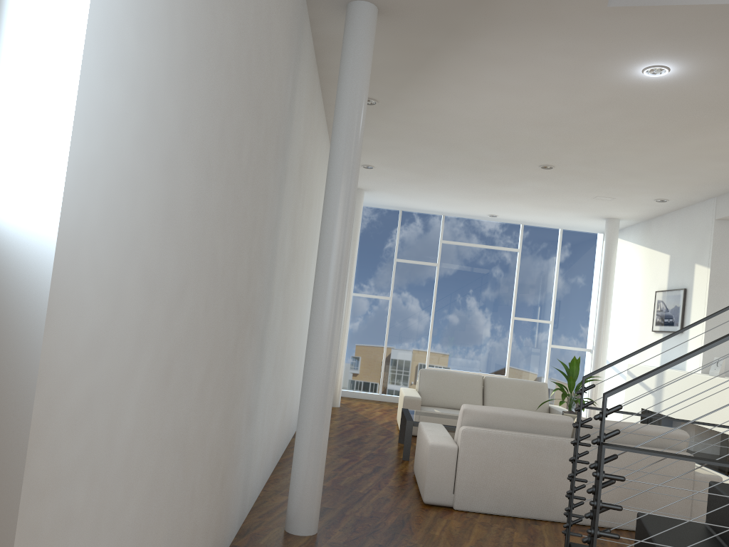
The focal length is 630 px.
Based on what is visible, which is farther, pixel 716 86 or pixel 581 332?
pixel 581 332

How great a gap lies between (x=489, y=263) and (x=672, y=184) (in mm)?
2894

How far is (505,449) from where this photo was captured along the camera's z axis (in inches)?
135

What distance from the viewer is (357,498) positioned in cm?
343

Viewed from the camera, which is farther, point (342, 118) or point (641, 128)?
point (641, 128)

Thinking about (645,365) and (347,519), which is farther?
(645,365)

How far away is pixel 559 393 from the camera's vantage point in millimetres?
7928

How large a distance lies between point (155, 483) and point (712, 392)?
4543mm

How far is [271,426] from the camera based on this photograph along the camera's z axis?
3487 mm

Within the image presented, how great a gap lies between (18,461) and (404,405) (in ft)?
16.0

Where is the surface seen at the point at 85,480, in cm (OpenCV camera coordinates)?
(-46, 31, 104)

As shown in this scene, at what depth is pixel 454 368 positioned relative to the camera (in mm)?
7929

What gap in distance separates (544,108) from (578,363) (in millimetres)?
1944

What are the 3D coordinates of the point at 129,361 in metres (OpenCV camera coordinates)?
(-0.44, 0.13, 1.17)

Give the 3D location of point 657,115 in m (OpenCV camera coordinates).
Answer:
(1.78, -1.06, 3.83)

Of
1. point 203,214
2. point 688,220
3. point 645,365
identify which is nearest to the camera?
point 203,214

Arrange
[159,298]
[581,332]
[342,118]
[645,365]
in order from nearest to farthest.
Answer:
[159,298]
[342,118]
[645,365]
[581,332]

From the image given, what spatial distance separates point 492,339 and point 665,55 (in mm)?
5193

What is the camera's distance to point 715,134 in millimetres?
4053

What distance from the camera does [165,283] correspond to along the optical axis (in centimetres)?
133

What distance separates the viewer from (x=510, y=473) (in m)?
3.41

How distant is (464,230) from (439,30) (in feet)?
16.6

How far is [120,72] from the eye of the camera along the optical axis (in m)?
0.99
